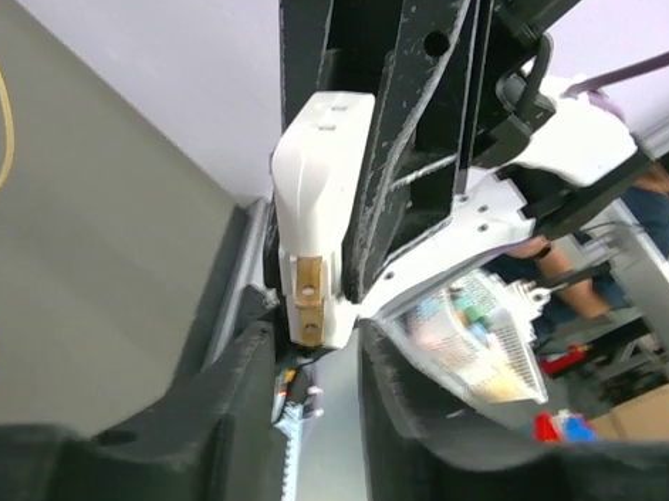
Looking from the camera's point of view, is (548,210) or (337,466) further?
(337,466)

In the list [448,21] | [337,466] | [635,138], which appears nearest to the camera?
[448,21]

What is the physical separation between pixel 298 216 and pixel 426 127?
0.09 meters

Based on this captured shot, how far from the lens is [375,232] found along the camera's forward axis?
15.3 cm

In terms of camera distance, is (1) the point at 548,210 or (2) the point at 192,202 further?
(2) the point at 192,202

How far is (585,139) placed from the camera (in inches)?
17.35

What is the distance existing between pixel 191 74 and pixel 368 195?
687 millimetres

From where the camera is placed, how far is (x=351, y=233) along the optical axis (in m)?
0.14

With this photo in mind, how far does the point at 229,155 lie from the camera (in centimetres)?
83.5

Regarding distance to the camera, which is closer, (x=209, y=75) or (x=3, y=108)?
(x=3, y=108)

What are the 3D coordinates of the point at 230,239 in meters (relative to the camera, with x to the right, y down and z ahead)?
(-0.139, -0.015, 0.740)

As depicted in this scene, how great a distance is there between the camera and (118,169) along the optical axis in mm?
632

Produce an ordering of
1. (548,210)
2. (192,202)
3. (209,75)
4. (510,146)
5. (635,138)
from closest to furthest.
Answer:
(510,146) → (635,138) → (548,210) → (192,202) → (209,75)

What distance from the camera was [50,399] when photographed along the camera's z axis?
41.4 centimetres

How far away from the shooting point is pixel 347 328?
158 mm

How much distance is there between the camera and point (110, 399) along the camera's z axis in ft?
1.49

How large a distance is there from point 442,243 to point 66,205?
0.37 m

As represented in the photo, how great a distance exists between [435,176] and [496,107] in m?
0.13

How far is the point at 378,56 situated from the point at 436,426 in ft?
0.49

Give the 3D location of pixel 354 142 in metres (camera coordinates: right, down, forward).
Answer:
(0.005, -0.027, 0.140)

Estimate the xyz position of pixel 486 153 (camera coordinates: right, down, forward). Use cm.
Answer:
(8.6, -5.5, 32.1)

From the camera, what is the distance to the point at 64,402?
421 mm

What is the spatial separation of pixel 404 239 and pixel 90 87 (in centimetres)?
62.8
